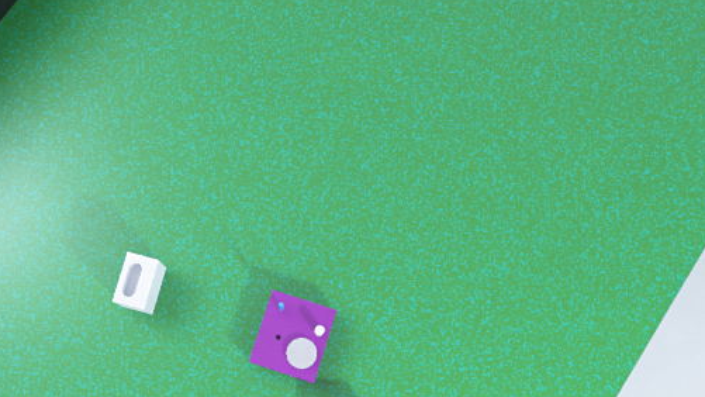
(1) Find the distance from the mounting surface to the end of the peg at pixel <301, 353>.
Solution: 0.6 cm
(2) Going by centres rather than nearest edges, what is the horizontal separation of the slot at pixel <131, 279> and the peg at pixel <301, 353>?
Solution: 24.0 cm
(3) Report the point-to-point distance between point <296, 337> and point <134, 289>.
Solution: 22.3 cm
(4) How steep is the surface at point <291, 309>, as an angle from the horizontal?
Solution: 0 deg
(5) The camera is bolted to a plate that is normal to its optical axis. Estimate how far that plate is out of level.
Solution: 15 deg
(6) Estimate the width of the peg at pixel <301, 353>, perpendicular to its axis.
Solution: 4.0 cm
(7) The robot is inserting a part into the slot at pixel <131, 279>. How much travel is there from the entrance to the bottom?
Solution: 1.8 cm
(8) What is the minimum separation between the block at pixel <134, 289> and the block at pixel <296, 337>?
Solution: 14.8 cm
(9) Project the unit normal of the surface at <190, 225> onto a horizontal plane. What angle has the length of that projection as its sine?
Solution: 0 deg
